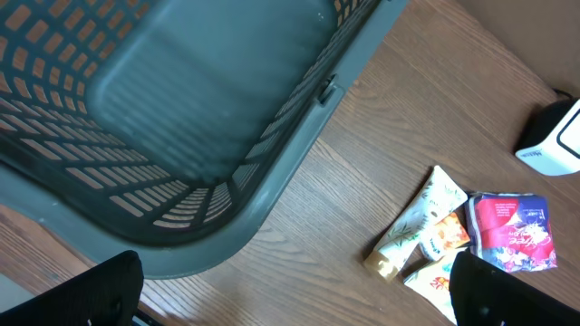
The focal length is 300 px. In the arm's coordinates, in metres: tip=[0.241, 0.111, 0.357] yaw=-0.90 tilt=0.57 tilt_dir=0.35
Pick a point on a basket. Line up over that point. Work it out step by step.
Basket: pixel (172, 95)
Spot straight below the gripper: (261, 229)
Offset right in the picture ≈ -0.104 m
Offset up in the picture ≈ 0.157 m
Picture right, in the arm's axes = (cos(yaw), sin(yaw)) = (cos(-0.90), sin(-0.90)) = (0.622, -0.783)
Picture up, in the arm's axes = (-sin(yaw), cos(yaw)) = (0.783, 0.622)
Move = offset right · picture right + offset up · picture up = -0.104 · (0.622, -0.783) + 0.157 · (0.783, 0.622) = (0.058, 0.179) m
Goal = tip + move = (0.241, 0.111) + (0.058, 0.179) = (0.299, 0.290) m
Distance to move = √(0.058² + 0.179²) = 0.188 m
Lined up before moving (within 0.02 m)? 0.188 ≥ 0.02, so no
